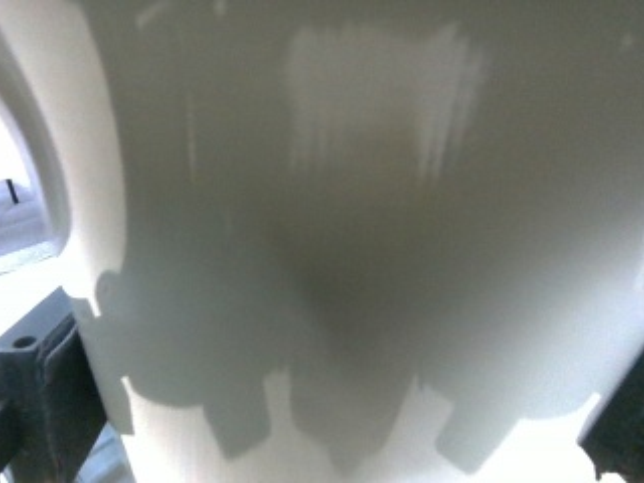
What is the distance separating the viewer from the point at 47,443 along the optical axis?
6.2cm

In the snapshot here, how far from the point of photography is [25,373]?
59 millimetres

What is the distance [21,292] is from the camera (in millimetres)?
377

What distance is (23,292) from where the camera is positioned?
0.38 m

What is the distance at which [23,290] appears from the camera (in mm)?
379

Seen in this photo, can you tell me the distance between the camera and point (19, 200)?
6.481ft

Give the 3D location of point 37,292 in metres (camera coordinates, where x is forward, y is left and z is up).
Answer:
(0.379, 0.262, -0.047)

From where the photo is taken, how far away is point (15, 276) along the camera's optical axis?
0.40 meters

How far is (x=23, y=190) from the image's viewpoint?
6.686 ft

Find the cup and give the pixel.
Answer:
(383, 200)
